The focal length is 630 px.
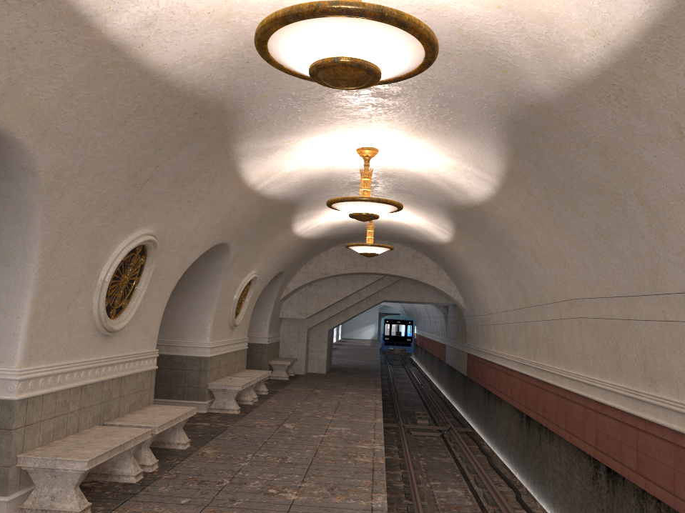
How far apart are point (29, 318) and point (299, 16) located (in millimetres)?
3719

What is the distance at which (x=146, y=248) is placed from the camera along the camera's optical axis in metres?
7.21

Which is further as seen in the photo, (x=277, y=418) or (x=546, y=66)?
(x=277, y=418)

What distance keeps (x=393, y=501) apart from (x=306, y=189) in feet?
16.7

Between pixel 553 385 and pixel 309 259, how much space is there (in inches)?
369

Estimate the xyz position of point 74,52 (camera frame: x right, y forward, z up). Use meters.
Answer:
(-1.67, 3.98, 1.27)

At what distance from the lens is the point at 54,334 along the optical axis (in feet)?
19.0

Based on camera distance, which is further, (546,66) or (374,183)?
(374,183)

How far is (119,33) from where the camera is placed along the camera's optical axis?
408 centimetres

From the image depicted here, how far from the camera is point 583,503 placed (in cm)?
805

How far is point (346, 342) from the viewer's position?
45703mm

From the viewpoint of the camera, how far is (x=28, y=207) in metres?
4.92

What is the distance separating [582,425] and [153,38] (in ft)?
21.9

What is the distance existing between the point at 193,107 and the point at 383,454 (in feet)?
17.2

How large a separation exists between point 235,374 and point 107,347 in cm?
623

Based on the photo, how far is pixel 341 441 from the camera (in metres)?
9.19

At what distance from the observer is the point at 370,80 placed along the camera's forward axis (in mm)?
3486

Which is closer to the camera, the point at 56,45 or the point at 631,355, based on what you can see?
the point at 56,45

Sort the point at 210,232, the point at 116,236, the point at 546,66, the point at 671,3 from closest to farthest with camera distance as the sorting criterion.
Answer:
the point at 671,3 < the point at 546,66 < the point at 116,236 < the point at 210,232

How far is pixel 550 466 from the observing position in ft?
31.4

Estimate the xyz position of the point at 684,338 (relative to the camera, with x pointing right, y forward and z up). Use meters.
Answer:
(2.85, 5.25, -0.68)

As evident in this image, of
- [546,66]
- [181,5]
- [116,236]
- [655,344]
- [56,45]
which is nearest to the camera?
[56,45]

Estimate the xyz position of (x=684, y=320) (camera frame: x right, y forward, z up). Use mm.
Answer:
(2821, 5202, -528)
